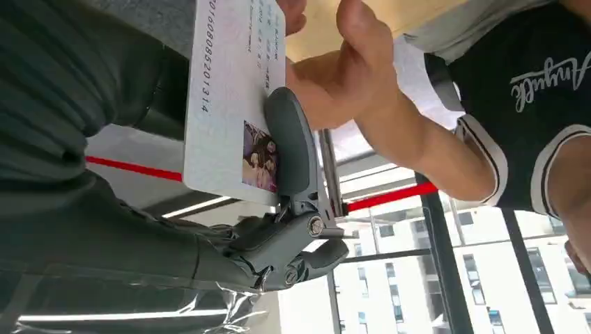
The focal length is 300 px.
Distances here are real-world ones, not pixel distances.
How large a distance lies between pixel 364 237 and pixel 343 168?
1011 mm

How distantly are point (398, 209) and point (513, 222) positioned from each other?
4.154ft

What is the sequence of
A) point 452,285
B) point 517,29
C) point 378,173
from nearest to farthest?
point 517,29 < point 452,285 < point 378,173

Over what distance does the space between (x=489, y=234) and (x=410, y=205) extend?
0.951 m

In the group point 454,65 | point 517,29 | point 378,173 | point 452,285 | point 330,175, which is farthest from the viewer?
point 378,173

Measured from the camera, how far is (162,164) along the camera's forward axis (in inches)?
127.24

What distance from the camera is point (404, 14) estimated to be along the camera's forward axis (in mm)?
493

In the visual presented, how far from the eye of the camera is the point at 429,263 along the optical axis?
3560mm

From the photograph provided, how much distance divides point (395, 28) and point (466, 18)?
25.1 cm

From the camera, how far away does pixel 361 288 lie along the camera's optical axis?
12.680ft

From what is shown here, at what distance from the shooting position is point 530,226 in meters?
3.243

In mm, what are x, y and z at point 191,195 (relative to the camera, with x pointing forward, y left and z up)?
(4116, 1429, -356)

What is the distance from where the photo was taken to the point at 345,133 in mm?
2962

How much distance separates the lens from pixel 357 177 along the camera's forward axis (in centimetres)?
402.2

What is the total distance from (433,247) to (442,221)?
302 mm

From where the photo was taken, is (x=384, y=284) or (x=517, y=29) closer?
(x=517, y=29)

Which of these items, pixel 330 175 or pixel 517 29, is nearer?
pixel 517 29

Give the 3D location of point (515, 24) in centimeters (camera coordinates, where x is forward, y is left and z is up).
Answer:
(60.5, -44.5, 29.5)

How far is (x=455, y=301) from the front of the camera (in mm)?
2913

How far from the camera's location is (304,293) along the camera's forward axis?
3506 millimetres

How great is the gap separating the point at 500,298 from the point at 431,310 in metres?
0.721

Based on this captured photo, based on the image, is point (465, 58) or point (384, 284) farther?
point (384, 284)

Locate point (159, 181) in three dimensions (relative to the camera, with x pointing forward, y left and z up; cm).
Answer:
(357.4, 162.5, -15.2)
